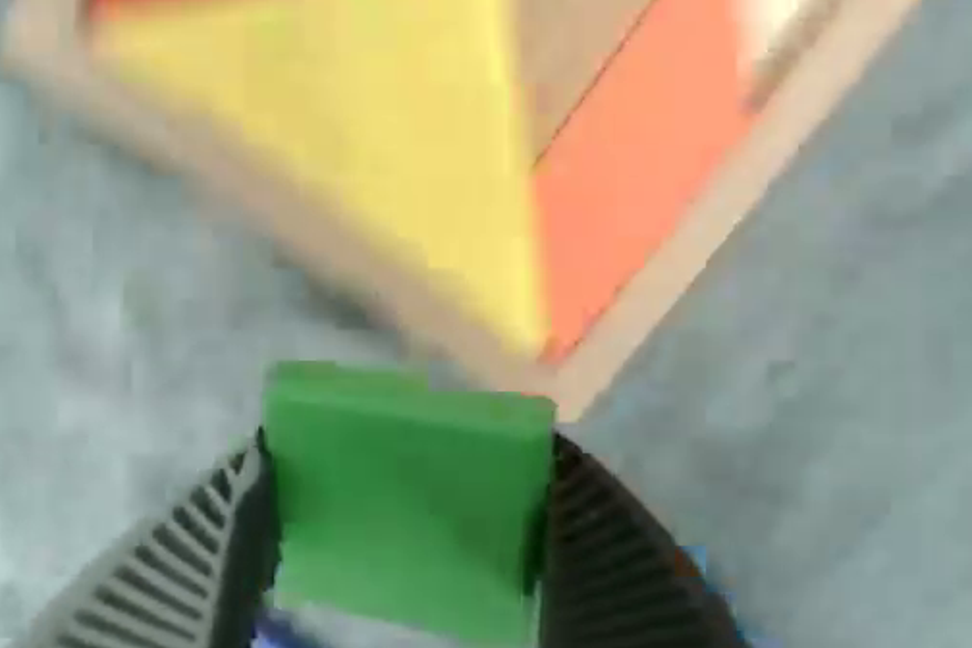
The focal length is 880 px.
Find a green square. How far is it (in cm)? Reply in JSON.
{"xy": [402, 506], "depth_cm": 11.9}
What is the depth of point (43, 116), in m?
0.155
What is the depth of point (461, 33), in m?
0.142
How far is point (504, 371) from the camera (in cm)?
16.7
